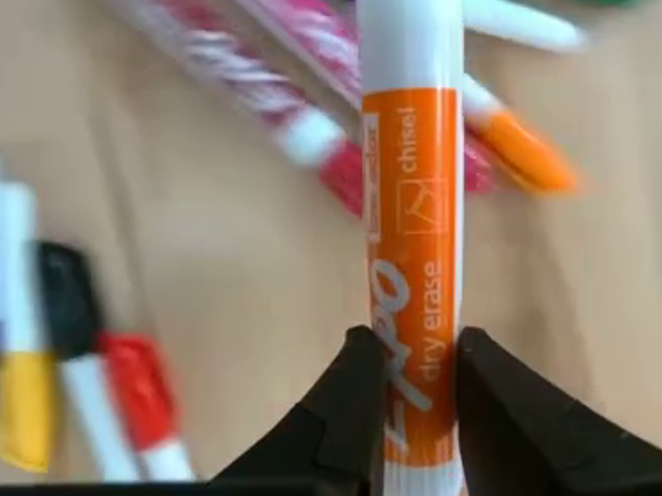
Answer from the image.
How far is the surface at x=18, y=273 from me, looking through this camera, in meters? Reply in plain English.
The surface at x=18, y=273 appears at a camera distance of 0.179 meters.
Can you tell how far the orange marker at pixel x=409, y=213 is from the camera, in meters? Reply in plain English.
In this image, the depth of the orange marker at pixel x=409, y=213 is roughly 0.093 meters.
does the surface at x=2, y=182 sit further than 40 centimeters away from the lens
Nope.
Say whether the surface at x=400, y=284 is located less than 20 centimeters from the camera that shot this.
Yep.
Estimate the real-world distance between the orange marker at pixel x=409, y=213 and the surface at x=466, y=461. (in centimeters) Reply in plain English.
The direct distance between the orange marker at pixel x=409, y=213 and the surface at x=466, y=461 works out to 4.1 centimeters.
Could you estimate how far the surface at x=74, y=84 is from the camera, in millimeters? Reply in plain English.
Relative to the camera, the surface at x=74, y=84 sits at a depth of 186 millimeters.
